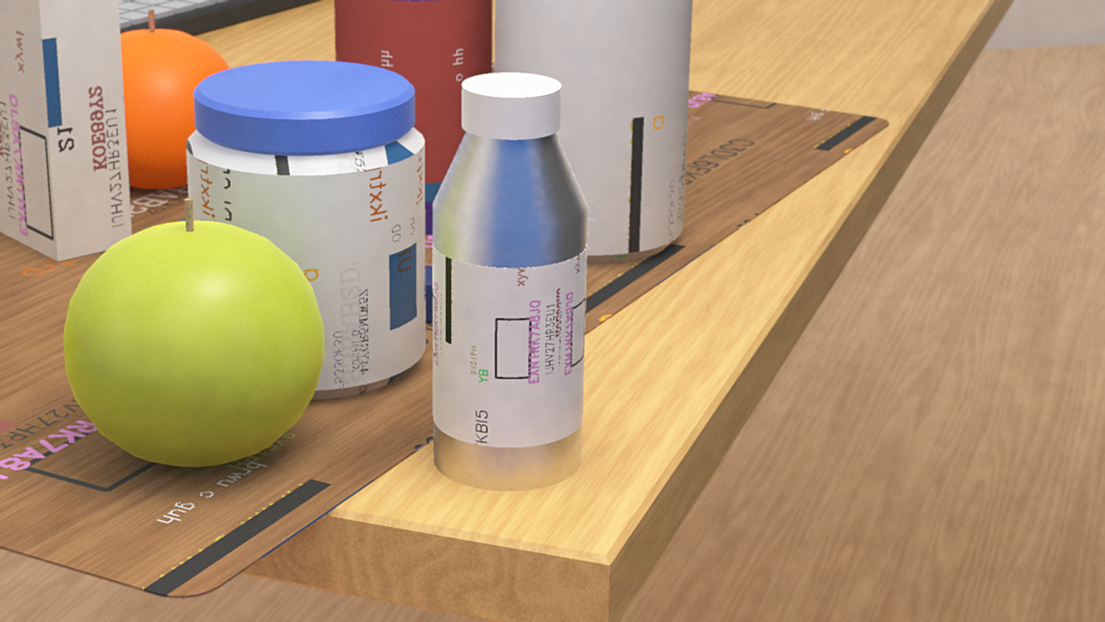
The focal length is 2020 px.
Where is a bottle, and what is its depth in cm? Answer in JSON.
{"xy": [508, 293], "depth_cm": 60.9}
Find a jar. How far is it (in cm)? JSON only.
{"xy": [325, 199], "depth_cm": 66.5}
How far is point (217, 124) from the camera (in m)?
0.67
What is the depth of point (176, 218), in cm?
88.2
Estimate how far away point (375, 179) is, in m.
0.67
